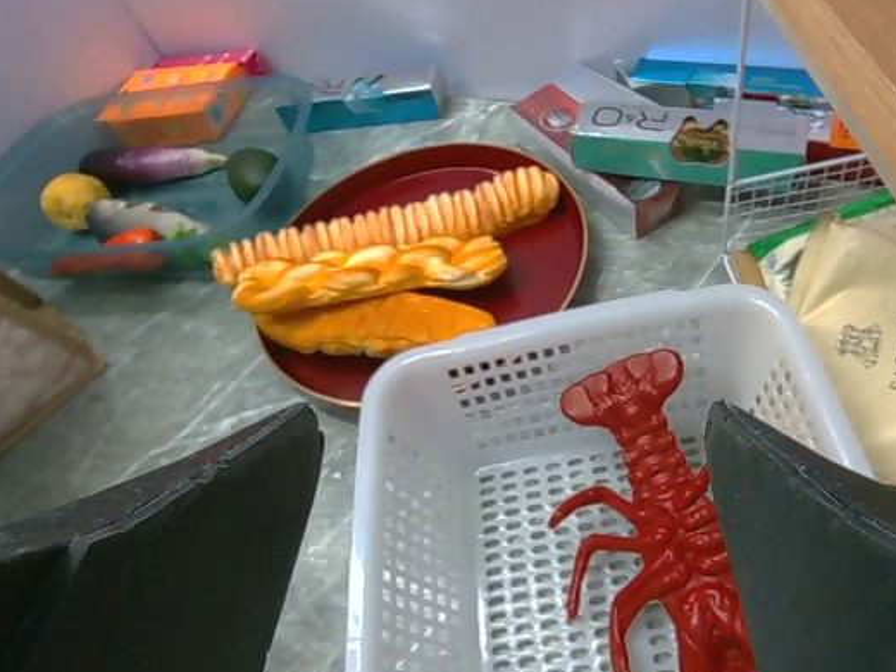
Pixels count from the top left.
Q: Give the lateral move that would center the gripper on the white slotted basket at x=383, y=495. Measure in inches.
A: left 3.2
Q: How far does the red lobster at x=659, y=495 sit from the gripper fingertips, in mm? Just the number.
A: 280
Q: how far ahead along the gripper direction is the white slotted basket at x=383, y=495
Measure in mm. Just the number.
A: 95
